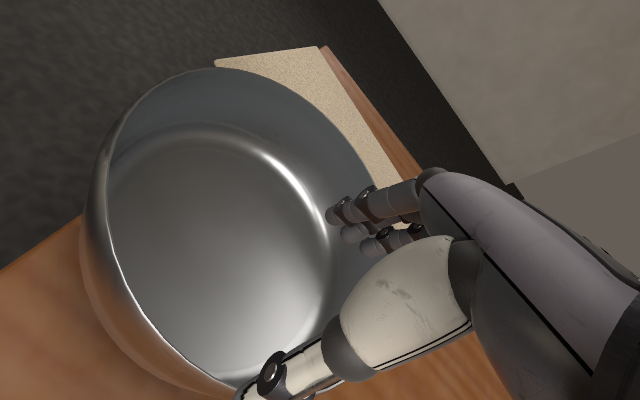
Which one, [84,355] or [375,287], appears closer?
[375,287]

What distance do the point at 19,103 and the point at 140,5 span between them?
0.814m

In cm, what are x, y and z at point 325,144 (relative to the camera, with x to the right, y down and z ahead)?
(0.9, -8.9, 52.8)

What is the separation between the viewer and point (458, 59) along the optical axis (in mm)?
4306

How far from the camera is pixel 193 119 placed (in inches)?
17.88

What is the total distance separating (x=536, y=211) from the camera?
0.272ft

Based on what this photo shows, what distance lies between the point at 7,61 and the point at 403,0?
13.819 ft

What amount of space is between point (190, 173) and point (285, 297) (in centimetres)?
22.4

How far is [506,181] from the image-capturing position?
5039 millimetres

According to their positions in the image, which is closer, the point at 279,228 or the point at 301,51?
the point at 279,228

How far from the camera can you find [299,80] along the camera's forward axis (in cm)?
71.4

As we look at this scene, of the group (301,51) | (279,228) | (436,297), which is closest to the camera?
(436,297)

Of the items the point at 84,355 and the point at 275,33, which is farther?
the point at 275,33

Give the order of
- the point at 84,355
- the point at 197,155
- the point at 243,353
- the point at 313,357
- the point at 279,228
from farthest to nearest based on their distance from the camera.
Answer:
the point at 279,228
the point at 197,155
the point at 243,353
the point at 84,355
the point at 313,357

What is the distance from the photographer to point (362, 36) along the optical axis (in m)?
3.419

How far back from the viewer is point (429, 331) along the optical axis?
7.5 centimetres

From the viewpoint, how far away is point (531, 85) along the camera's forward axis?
4.178 m

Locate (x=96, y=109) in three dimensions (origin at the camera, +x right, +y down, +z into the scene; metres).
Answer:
(-0.863, -0.349, 1.271)

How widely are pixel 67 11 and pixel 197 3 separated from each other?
2.409 feet

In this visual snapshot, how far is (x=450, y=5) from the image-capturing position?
13.114ft

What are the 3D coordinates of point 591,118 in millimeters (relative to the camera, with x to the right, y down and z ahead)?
(3421, -1027, 4150)

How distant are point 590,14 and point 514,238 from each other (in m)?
4.991

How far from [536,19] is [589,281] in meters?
4.912
